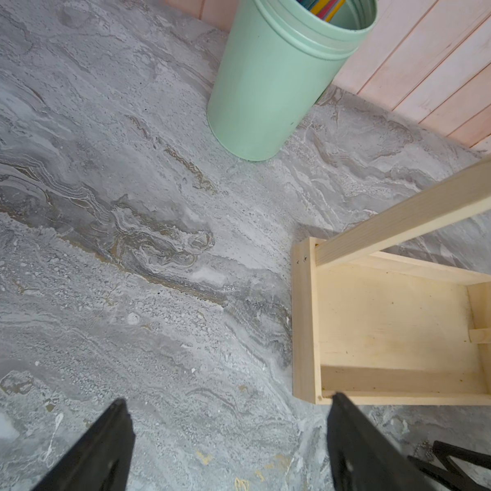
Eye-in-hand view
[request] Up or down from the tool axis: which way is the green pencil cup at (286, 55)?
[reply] Up
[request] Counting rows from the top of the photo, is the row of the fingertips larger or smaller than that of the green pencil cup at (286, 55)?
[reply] Larger
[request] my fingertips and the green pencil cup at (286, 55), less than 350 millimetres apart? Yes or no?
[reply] Yes
